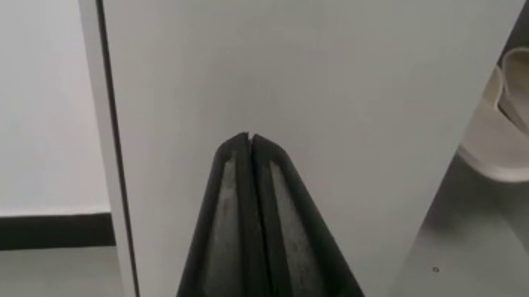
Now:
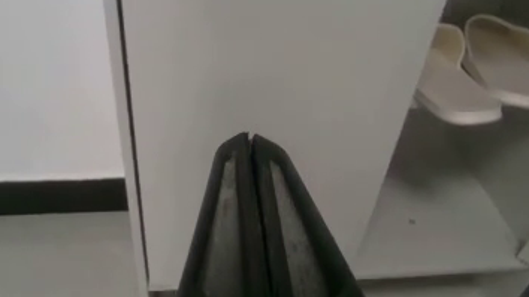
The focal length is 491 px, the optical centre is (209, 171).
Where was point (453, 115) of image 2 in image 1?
[495, 171]
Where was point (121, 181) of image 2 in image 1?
[116, 216]
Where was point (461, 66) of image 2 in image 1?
[498, 107]
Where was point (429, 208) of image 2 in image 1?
[454, 254]
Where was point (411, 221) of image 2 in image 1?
[435, 270]
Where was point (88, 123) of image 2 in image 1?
[79, 156]
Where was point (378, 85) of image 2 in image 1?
[412, 146]
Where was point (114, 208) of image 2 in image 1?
[108, 243]
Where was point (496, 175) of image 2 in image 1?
out of view
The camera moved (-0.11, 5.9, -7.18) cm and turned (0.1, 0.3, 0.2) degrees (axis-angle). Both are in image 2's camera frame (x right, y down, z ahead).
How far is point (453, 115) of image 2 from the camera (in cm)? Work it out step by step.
In image 1: (495, 171)
Lens distortion: small
With the camera's turn undone = (495, 171) rotated by (-0.1, -0.3, -0.2) degrees = (492, 171)
Disparity in y = 171 - 115 = 56 px
Pixels from centre = 171 - 171 = 0 px
Depth = (focal length * move down - pixels from centre * move ahead) / disparity = (491 * 5.9 - 0 * (-7.18)) / 56 = (2896.9 - 0) / 56 = 2896.9 / 56 = 51.7 cm
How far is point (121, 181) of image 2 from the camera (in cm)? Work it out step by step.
In image 1: (116, 216)
Lens distortion: small
With the camera's turn undone = (116, 216) rotated by (-0.1, -0.3, -0.2) degrees = (113, 217)
Disparity in y = 217 - 181 = 36 px
Pixels from centre = 217 - 171 = 46 px
Depth = (focal length * move down - pixels from centre * move ahead) / disparity = (491 * 5.9 - 46 * (-7.18)) / 36 = (2896.9 - (-330.28)) / 36 = 3227.18 / 36 = 89.6 cm
